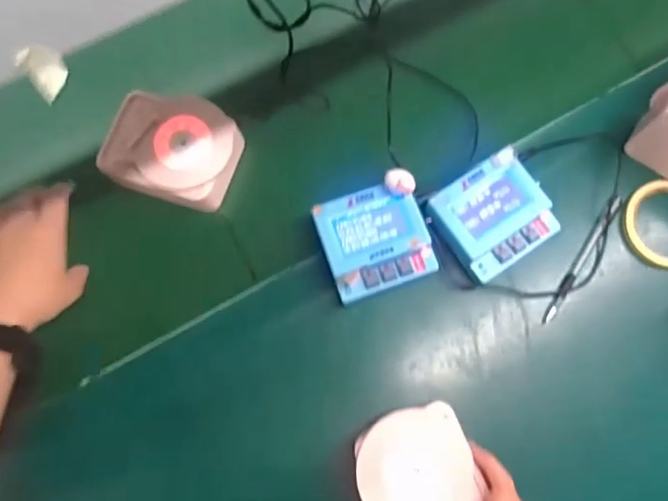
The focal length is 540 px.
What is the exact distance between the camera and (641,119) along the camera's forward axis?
0.549m

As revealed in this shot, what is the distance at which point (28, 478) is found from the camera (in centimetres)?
50.4

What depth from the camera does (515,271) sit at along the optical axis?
0.557 metres

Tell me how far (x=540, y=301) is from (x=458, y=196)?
0.140 meters

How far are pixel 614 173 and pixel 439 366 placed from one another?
10.76 inches

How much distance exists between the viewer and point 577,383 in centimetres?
54.6

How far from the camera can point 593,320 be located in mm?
547

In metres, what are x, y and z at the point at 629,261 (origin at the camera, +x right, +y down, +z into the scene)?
(0.311, 0.012, 0.547)

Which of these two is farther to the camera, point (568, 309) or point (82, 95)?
point (82, 95)

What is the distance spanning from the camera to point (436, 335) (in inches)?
21.63

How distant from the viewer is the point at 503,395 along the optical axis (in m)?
0.539

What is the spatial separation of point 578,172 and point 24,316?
1.748ft

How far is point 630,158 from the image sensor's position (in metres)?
0.558

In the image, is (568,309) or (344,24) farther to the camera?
(344,24)

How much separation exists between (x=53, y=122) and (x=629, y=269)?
64.6 centimetres

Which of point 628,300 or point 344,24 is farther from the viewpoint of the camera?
point 344,24

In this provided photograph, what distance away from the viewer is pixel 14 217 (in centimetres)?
46.4

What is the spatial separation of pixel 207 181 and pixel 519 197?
316 mm

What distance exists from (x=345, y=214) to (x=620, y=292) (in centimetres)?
30.0

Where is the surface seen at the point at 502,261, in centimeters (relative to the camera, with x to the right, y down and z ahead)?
(16.6, 1.1, 52.2)

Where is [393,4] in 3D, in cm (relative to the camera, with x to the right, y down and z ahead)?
(7.2, -29.6, 64.1)
